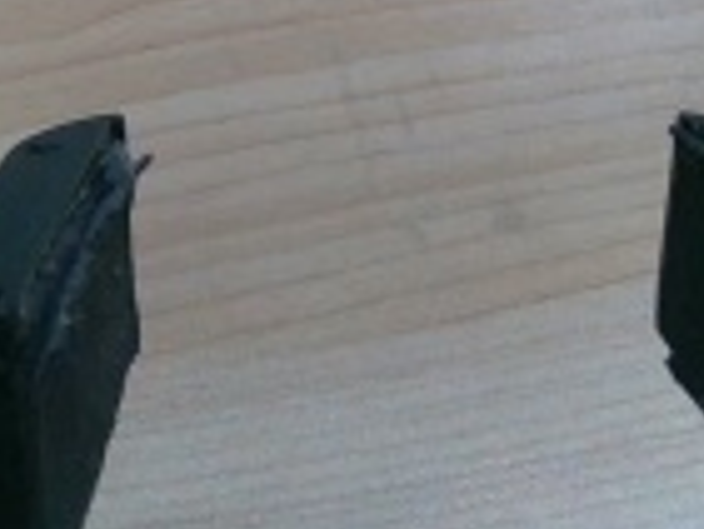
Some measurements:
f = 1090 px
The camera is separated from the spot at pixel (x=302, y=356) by 0.166 meters.
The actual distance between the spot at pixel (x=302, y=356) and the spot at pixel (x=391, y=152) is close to 0.042 meters.
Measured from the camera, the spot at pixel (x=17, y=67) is 0.189 meters away.
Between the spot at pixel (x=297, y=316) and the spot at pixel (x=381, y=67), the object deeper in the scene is the spot at pixel (x=381, y=67).
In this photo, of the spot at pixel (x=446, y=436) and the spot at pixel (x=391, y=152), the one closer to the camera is the spot at pixel (x=446, y=436).
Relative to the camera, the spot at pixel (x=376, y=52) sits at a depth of 0.198 meters.
